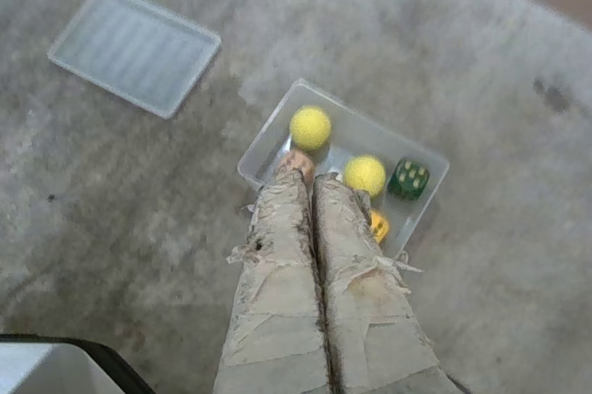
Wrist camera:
Can you tell how far the dark green die at 410,175 is from the camera? (in inches) Leave out the unit. -> 26.9
how wide is the tennis ball at 310,125, more than 1 inch? -> Yes.
Please tell me the depth of the tennis ball at 310,125 as seen from the camera. (in inches) Leave out the unit. -> 27.7
